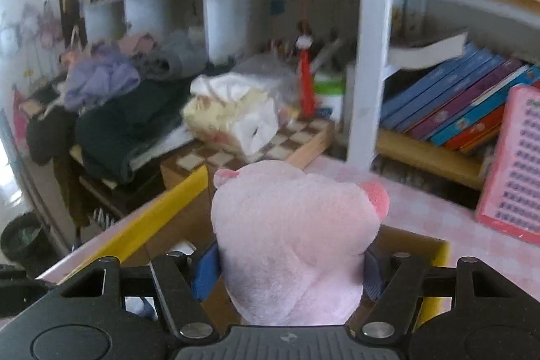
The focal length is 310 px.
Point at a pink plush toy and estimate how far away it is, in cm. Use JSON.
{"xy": [293, 239], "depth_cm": 10.6}
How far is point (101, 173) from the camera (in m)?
0.45
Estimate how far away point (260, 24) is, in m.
0.80
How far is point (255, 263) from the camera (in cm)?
10.7
